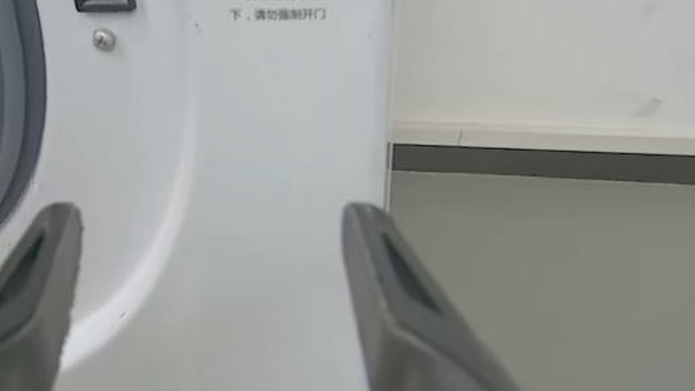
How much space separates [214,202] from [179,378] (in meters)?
0.119

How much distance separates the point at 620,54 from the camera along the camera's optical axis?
83.1 cm

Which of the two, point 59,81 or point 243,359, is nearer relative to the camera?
point 59,81

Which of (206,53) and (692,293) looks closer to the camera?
(206,53)

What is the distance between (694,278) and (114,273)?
680mm

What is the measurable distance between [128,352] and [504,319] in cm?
50.7

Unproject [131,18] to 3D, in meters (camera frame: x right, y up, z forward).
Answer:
(-0.077, 0.064, 0.226)

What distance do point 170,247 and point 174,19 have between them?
0.314 ft

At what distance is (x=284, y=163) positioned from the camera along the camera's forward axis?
0.236 metres

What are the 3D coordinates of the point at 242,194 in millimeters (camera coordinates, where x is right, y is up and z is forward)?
(-39, 1, 246)

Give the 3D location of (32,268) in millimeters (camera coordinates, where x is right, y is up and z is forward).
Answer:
(-45, -10, 88)

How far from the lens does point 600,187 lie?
3.012 feet

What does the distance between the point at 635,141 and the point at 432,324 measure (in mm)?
867

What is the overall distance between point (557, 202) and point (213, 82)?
0.742m

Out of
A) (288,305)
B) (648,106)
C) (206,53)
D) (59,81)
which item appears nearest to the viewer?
(206,53)

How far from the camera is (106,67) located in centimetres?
23.9

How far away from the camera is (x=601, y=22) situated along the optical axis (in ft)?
2.656

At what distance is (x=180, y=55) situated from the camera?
0.223 meters

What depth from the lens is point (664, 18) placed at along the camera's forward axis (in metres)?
0.802

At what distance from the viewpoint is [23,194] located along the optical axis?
283 mm

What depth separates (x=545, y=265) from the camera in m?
0.805

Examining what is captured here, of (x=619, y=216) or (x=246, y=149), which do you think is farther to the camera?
(x=619, y=216)

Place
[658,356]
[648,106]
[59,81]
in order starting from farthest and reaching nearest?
1. [648,106]
2. [658,356]
3. [59,81]
